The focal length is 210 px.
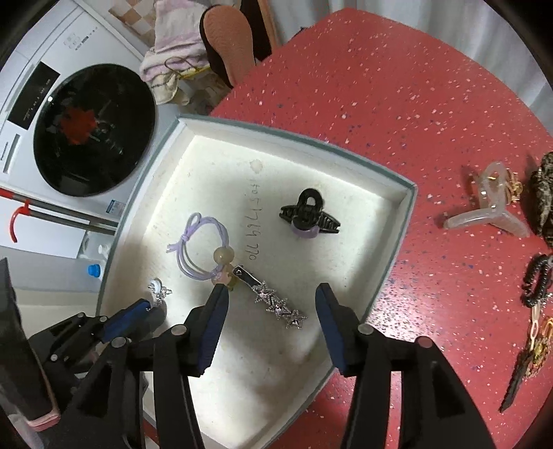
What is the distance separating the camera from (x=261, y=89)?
0.191 m

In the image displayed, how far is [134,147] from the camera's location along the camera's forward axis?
0.652m

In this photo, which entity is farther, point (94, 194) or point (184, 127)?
point (94, 194)

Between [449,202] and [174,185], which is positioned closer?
[449,202]

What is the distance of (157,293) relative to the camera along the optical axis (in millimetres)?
176

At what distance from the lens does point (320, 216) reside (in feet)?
0.425

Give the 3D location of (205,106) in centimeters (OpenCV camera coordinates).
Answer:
(-30.8, -61.3, 84.0)

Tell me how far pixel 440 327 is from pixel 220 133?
0.799ft

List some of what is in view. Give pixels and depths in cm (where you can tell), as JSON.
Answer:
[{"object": "dark clip", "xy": [522, 373]}, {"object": "silver star hair clip", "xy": [276, 300], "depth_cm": 14.6}, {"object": "black coil tie", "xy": [535, 283]}, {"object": "red table", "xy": [397, 103], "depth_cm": 14.9}, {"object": "white box", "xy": [401, 221], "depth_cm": 11.1}, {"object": "leopard scrunchie", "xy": [544, 193]}]

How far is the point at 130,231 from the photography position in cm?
17.8

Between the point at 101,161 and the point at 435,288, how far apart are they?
0.917 m

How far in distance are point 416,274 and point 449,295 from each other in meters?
0.037

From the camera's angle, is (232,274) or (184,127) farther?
(184,127)

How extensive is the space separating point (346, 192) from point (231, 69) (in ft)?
1.386

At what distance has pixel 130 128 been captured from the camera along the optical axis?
1.917 ft

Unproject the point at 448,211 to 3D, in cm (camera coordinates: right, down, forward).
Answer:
(14.0, -1.9, 12.4)

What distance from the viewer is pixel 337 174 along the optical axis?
14.4cm

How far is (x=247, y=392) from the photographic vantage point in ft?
0.460
